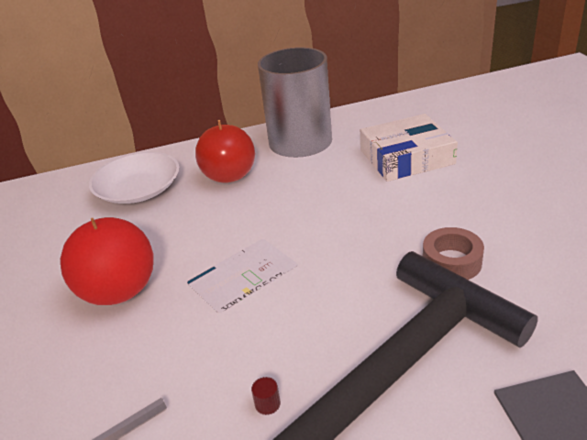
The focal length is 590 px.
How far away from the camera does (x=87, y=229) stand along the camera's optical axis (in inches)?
19.10

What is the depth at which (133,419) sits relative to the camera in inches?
15.97

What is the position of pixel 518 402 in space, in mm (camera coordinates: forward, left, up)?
(392, -149, -121)

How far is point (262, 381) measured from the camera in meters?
0.408

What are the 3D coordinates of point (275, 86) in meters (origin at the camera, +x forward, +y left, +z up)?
(0.635, 0.019, 0.143)

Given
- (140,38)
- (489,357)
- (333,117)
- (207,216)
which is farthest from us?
(140,38)

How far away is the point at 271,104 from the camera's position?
653mm

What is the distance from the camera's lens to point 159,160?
680 millimetres

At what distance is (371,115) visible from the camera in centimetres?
74.7

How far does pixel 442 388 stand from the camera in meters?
0.412

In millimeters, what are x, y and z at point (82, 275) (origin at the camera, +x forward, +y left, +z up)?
(470, 167, -44)

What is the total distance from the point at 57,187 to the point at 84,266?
0.815 feet

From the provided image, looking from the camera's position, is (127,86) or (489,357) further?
(127,86)

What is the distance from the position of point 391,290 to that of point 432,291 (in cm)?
3.9

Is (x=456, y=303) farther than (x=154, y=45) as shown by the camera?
No

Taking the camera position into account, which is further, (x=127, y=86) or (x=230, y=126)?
(x=127, y=86)

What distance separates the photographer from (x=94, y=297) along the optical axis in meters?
0.480

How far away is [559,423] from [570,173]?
1.008 feet

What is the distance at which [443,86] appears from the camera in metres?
0.792

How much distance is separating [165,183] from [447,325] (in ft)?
1.164

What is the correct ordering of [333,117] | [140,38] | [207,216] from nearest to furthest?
[207,216] < [333,117] < [140,38]

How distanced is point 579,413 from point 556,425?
0.061 ft

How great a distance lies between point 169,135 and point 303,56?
0.372 m
